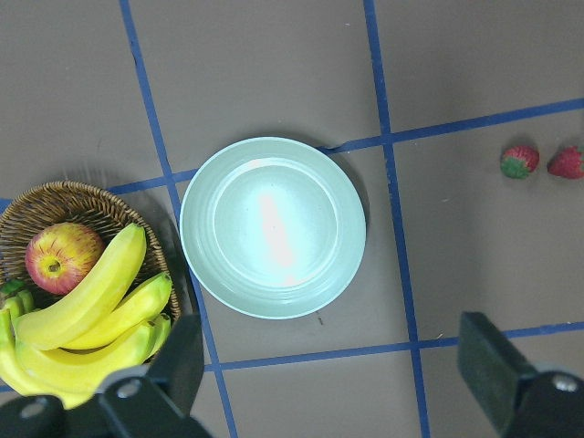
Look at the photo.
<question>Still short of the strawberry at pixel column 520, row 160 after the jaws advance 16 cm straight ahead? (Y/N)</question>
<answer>Y</answer>
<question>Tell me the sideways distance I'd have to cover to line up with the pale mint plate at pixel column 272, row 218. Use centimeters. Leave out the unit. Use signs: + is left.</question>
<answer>4.7</answer>
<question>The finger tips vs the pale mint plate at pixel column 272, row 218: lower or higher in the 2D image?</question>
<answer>lower</answer>
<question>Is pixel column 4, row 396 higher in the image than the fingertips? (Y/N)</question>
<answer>N</answer>
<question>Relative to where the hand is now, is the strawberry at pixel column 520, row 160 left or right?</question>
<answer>right</answer>
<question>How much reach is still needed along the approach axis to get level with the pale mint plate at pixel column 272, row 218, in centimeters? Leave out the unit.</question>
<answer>30.1</answer>
